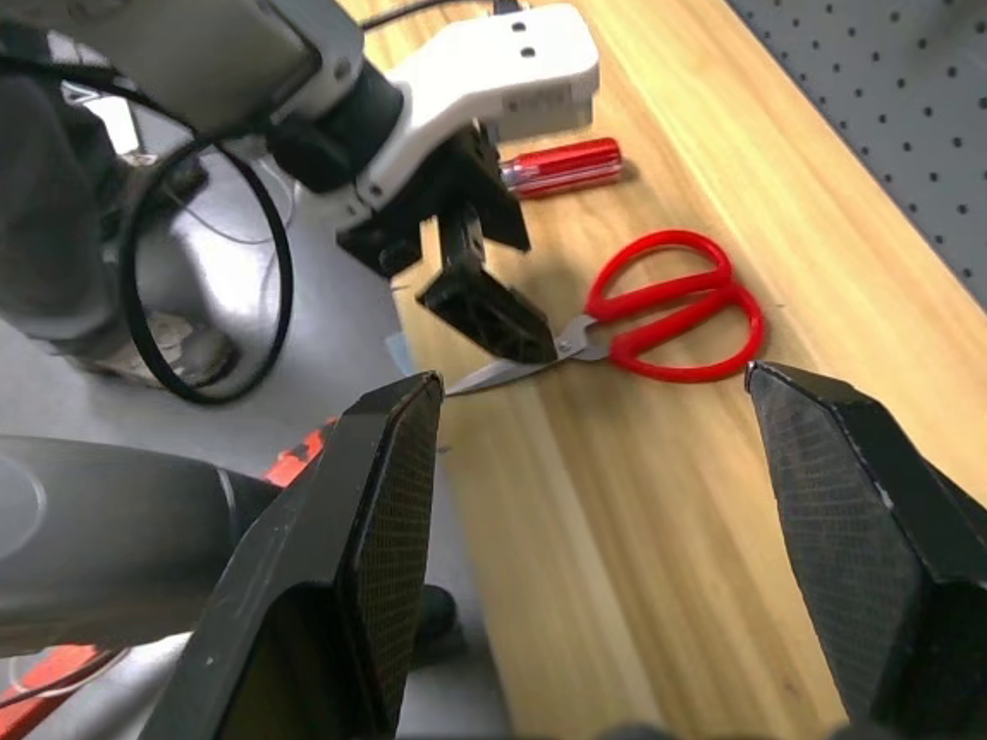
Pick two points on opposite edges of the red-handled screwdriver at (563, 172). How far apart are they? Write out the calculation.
Physical size ≈ 2.5 cm
Edge pixels: (558, 147), (568, 191)
Size in pixels = √((568 − 558)² + (191 − 147)²) = 45 px
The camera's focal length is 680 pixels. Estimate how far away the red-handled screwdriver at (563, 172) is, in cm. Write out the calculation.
Distance = focal length × physical size ÷ size in pixels = 680 × 2.5 ÷ 45 = 37.8 cm
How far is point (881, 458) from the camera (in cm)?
7.2
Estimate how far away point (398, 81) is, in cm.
24.6
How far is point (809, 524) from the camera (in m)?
0.084
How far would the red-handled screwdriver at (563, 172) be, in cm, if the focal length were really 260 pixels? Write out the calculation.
Distance = focal length × physical size ÷ size in pixels = 260 × 2.5 ÷ 45 = 14.4 cm
